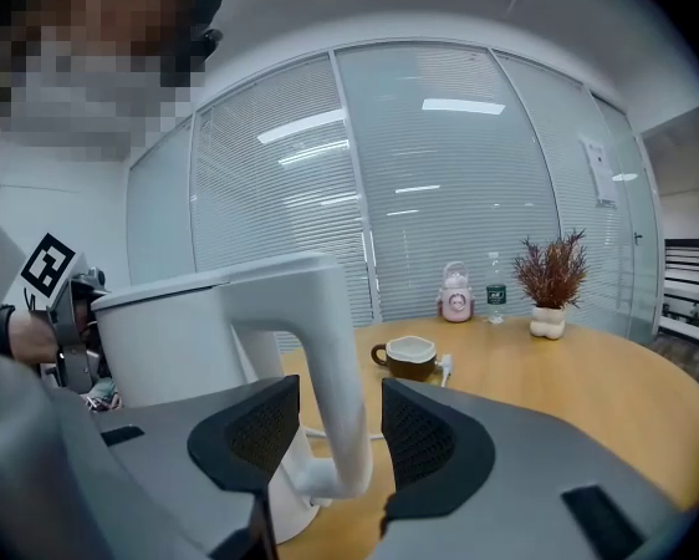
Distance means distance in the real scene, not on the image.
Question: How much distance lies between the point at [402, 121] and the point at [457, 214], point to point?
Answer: About 51.9 centimetres, straight-line.

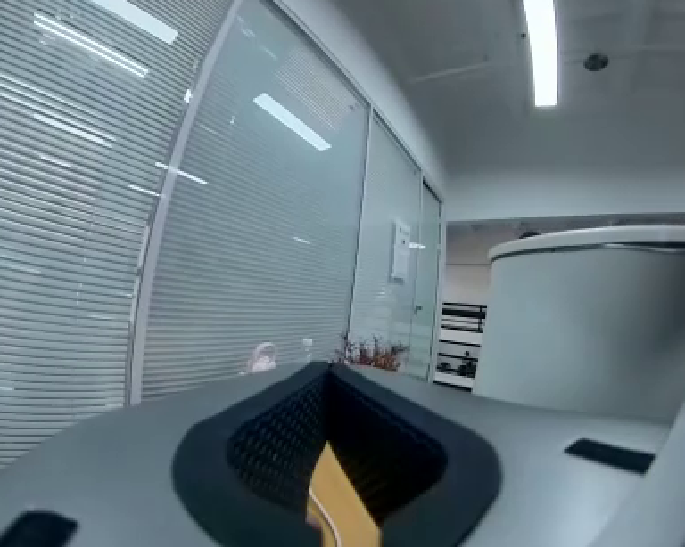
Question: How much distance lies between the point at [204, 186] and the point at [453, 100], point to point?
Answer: About 316.0 centimetres, straight-line.

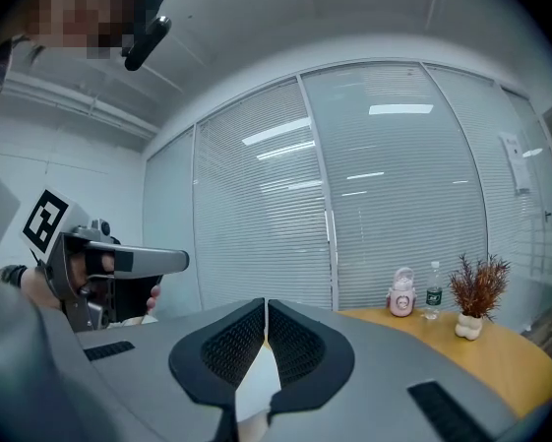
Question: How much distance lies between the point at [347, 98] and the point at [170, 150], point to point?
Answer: About 171.8 centimetres, straight-line.

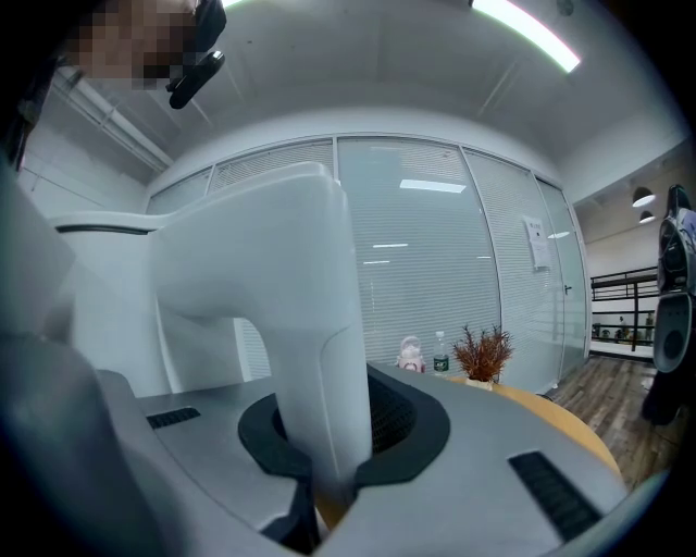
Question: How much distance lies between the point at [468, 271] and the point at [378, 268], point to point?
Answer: About 56.9 centimetres, straight-line.

